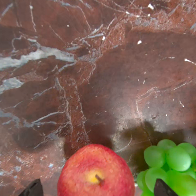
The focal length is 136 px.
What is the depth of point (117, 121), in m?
0.130
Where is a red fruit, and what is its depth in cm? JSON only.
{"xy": [96, 188], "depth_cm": 8.9}
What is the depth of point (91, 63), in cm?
11.3
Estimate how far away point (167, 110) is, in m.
0.135
